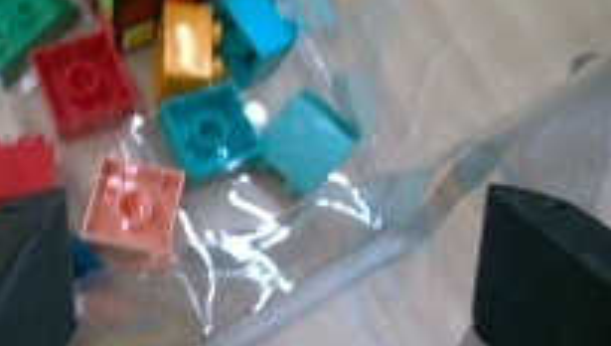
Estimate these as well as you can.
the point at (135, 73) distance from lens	10.5 inches
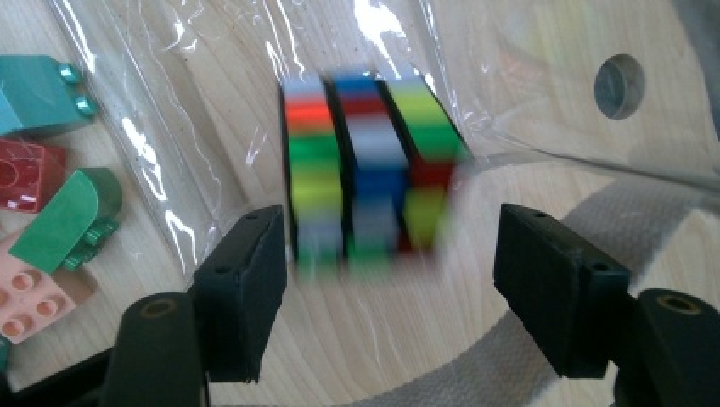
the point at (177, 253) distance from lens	8.3 inches
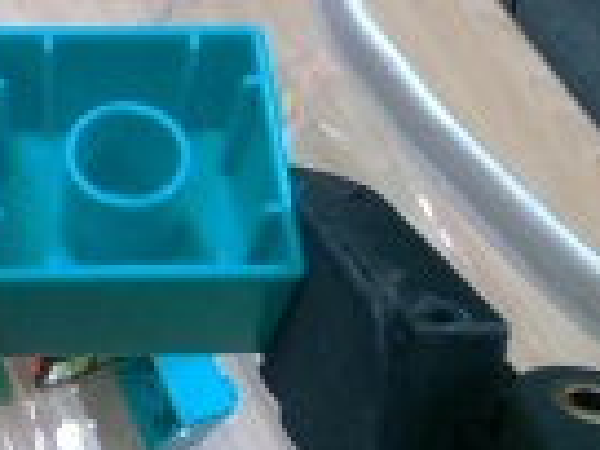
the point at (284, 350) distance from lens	3.8 inches
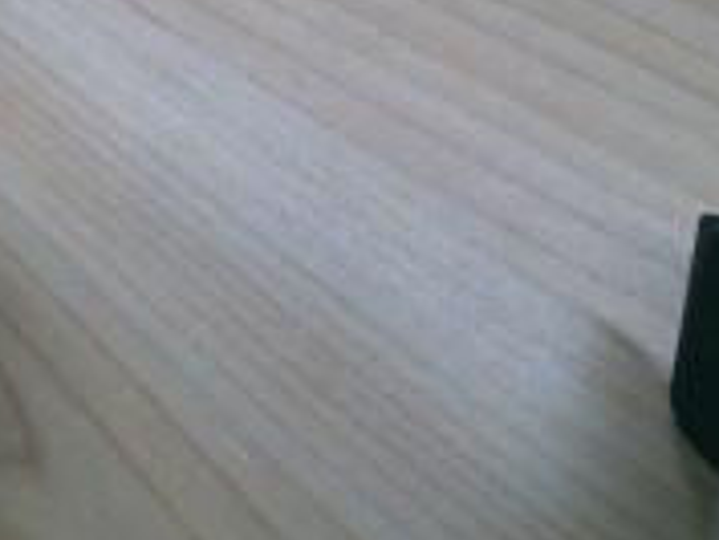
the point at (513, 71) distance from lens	4.9 inches
